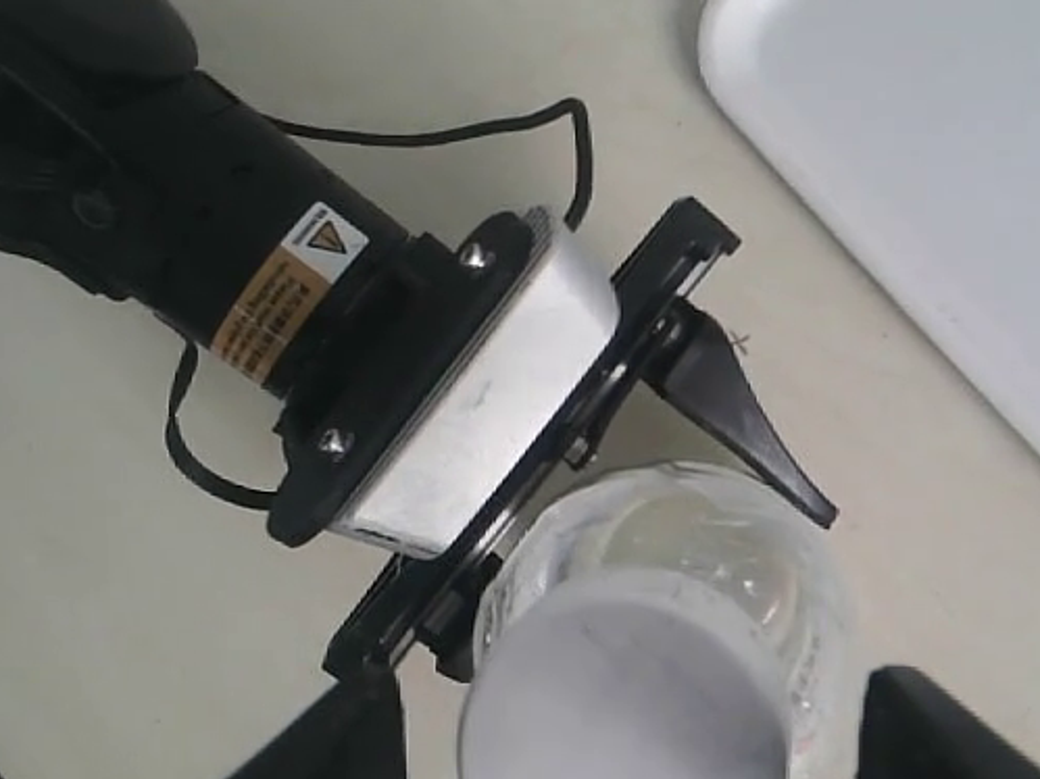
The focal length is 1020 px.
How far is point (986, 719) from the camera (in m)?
0.333
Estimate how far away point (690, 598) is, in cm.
11.8
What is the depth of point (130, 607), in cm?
40.2
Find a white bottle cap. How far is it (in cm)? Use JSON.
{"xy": [624, 755], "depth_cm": 11.5}
